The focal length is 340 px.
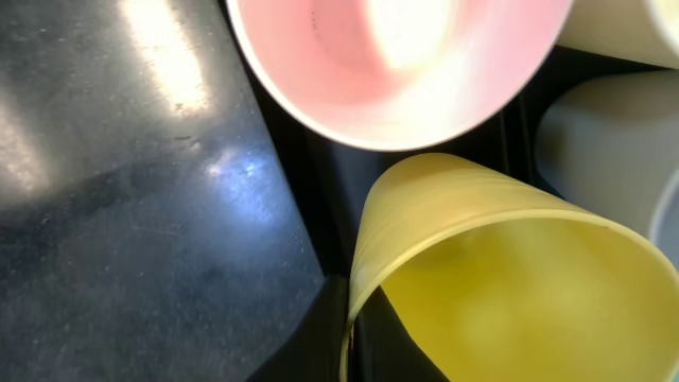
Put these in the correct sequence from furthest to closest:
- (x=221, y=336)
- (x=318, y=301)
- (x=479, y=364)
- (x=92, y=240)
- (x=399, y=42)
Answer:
(x=221, y=336) → (x=92, y=240) → (x=399, y=42) → (x=479, y=364) → (x=318, y=301)

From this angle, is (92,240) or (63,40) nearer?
(63,40)

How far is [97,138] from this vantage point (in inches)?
6.51

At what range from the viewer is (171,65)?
0.512ft

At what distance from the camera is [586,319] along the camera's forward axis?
10.9 centimetres

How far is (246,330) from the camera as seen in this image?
0.683 feet

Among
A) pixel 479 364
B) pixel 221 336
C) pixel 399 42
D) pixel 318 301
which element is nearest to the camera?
pixel 318 301

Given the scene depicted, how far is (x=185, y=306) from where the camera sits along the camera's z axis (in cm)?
20.0

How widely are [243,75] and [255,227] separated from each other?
0.08m

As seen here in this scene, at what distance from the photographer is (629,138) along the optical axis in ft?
0.37

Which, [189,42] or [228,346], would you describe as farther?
[228,346]

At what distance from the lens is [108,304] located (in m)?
0.20

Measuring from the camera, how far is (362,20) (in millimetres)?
146

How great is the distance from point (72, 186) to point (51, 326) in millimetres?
93

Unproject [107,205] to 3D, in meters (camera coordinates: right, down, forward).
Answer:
(-0.116, 0.007, 0.177)

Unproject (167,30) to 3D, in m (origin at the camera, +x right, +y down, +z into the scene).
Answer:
(-0.073, -0.072, 0.151)

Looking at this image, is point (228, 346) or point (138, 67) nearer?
point (138, 67)

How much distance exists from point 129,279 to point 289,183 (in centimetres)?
10.7

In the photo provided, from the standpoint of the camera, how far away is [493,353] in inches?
4.92

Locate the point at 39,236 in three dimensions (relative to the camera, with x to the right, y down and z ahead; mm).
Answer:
(-155, 23, 181)

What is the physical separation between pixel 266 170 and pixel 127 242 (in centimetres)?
8.7

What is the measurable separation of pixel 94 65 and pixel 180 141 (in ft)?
0.16

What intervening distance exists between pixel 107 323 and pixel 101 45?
0.507ft
